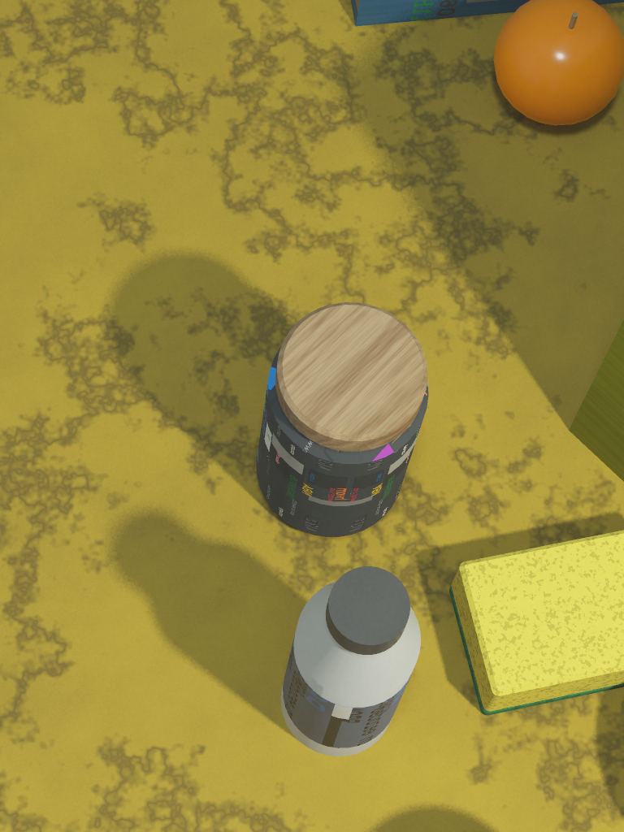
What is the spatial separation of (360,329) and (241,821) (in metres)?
0.210

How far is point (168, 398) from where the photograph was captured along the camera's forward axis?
97.0 cm

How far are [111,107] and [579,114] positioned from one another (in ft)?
0.711

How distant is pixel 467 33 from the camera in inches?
41.46

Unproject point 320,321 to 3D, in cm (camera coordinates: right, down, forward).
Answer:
(0.3, -3.7, 86.4)

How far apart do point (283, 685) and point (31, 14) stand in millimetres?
350

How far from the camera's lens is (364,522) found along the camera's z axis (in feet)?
3.072

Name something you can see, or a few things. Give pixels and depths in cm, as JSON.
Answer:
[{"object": "jar", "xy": [341, 418], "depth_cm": 84.9}]

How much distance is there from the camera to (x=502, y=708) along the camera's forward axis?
3.027ft

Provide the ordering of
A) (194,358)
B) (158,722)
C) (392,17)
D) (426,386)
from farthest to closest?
(392,17), (194,358), (158,722), (426,386)

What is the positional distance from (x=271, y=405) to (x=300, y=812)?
17.2cm

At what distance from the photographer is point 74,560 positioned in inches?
36.96

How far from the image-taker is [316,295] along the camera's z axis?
99.5 centimetres

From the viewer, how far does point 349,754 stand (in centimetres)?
91.4

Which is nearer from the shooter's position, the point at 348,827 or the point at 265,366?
the point at 348,827

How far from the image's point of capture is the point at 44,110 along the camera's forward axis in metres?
1.020

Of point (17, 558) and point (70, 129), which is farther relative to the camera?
point (70, 129)

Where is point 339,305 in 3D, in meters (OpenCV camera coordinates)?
(0.011, -0.044, 0.868)
